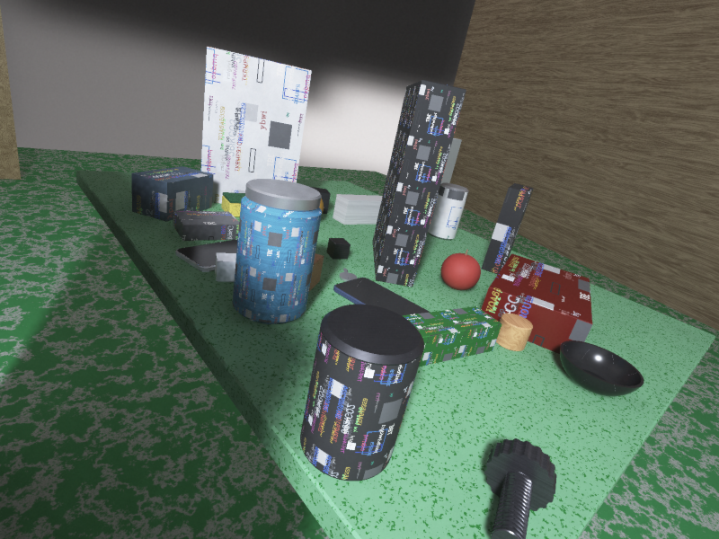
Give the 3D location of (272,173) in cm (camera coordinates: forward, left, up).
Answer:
(86.0, 18.5, 20.4)

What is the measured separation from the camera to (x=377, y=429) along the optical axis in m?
0.273

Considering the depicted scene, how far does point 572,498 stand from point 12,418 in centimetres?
139.7

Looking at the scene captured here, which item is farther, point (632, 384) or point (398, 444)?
point (632, 384)

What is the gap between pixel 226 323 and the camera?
0.447 meters

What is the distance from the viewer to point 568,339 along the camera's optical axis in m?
0.525

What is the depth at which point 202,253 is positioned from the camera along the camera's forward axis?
586 mm

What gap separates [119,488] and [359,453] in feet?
3.326

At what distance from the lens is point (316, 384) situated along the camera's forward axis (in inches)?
10.97

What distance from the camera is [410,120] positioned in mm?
575

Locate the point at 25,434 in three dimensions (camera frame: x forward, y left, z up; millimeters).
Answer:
(1075, 891, -440)

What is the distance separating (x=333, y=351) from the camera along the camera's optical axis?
258mm

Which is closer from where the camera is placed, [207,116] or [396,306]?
[396,306]

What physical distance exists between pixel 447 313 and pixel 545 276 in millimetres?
260

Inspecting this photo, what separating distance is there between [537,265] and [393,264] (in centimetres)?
26.4

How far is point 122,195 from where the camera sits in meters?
0.783

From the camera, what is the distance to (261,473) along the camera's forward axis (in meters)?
1.105

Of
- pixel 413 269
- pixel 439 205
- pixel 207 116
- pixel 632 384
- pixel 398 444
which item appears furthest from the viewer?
pixel 439 205

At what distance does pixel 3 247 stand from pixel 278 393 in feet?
7.633

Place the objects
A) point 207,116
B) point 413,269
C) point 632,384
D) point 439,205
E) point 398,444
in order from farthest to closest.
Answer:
1. point 439,205
2. point 207,116
3. point 413,269
4. point 632,384
5. point 398,444

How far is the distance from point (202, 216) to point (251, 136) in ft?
0.774

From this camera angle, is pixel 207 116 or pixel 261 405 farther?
pixel 207 116

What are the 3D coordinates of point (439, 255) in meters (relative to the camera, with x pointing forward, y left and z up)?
(0.827, -0.165, 0.029)
